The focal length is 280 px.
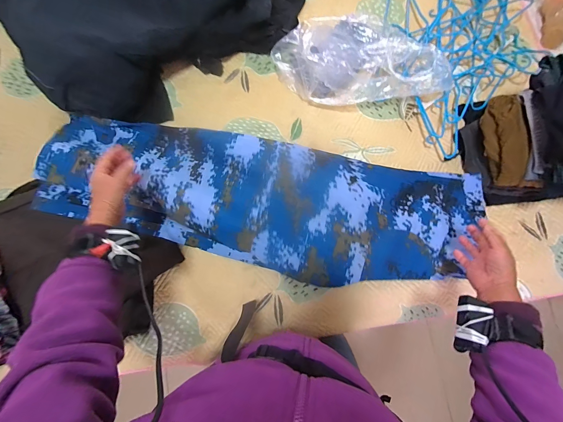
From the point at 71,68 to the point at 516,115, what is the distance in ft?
3.304

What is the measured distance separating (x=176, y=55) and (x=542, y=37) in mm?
991

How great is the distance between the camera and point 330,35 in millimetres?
729

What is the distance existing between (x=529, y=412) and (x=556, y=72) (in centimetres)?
61.0

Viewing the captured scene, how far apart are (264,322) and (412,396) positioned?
1026 millimetres

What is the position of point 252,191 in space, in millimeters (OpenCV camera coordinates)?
(-61, -42, 598)

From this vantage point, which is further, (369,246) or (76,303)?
(369,246)

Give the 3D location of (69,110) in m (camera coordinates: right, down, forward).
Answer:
(-0.521, -0.247, 0.691)

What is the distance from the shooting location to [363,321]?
2.151 ft

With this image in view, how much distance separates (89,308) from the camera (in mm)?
363

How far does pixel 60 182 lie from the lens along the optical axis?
2.110 ft

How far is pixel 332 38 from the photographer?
0.730 m

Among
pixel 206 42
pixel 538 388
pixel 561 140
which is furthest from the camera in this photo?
pixel 206 42

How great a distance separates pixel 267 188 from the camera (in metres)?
0.591

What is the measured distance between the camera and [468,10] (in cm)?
79.8

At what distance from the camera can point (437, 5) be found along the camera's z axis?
0.811 m

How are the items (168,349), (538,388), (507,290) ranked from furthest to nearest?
(168,349), (507,290), (538,388)

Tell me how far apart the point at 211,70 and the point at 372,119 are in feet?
1.478

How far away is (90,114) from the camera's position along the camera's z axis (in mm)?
695

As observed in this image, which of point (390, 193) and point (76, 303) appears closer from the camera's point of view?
point (76, 303)

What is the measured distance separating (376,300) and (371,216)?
201mm

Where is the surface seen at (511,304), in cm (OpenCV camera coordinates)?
(32.0, 12.9, 39.1)
